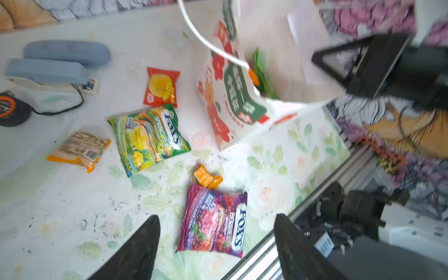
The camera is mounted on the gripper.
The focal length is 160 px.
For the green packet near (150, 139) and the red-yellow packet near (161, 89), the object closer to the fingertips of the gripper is the green packet.
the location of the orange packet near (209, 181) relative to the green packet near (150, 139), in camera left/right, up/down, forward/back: 13.3cm right, 9.6cm down and 2.5cm forward
